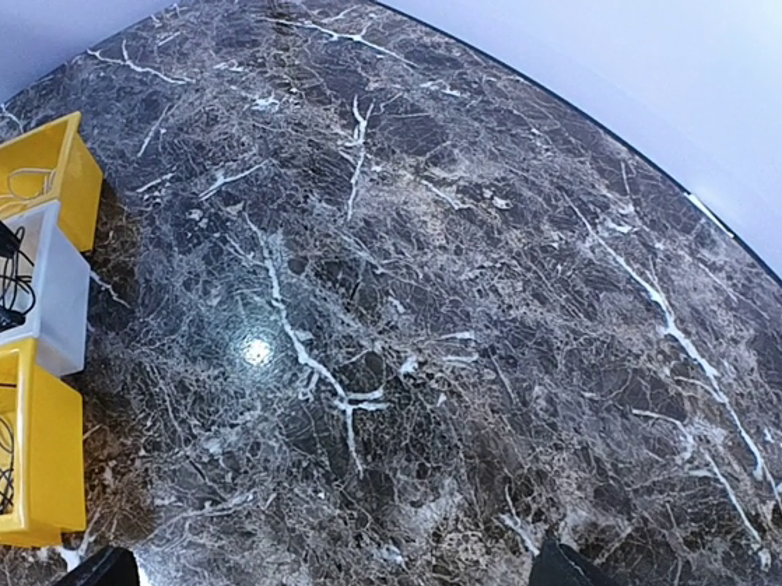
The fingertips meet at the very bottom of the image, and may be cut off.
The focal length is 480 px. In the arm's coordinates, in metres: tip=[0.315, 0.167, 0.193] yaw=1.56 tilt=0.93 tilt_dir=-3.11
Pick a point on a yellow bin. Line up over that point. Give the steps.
Yellow bin: pixel (42, 409)
Going straight down, the gripper lands at: (357, 572)
Gap right in the picture ≈ -0.192 m
Gap up in the picture ≈ 0.084 m
Picture right, in the arm's axes = (cos(yaw), sin(yaw)) = (cos(1.56), sin(1.56)) = (0.011, 1.000)
Picture up, in the arm's axes = (-sin(yaw), cos(yaw)) = (-1.000, 0.011)
Move = gap right × picture right + gap up × picture up = -0.192 × (0.011, 1.000) + 0.084 × (-1.000, 0.011) = (-0.086, -0.191) m
Goal = tip + move = (0.315, 0.167) + (-0.086, -0.191) = (0.229, -0.024) m
Length of the move = √((-0.086)² + (-0.191)²) = 0.209 m
Lined up to begin with (within 0.02 m)? 0.209 ≥ 0.02, so no
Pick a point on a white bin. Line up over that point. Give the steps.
White bin: pixel (60, 276)
Going straight down, the gripper lands at: (357, 572)
Gap right in the picture ≈ -0.211 m
Gap up in the picture ≈ 0.189 m
Picture right, in the arm's axes = (cos(yaw), sin(yaw)) = (cos(1.56), sin(1.56)) = (0.011, 1.000)
Picture up, in the arm's axes = (-sin(yaw), cos(yaw)) = (-1.000, 0.011)
Move = gap right × picture right + gap up × picture up = -0.211 × (0.011, 1.000) + 0.189 × (-1.000, 0.011) = (-0.191, -0.209) m
Goal = tip + move = (0.315, 0.167) + (-0.191, -0.209) = (0.124, -0.042) m
Length of the move = √((-0.191)² + (-0.209)²) = 0.283 m
Lined up to begin with (within 0.02 m)? 0.283 ≥ 0.02, so no
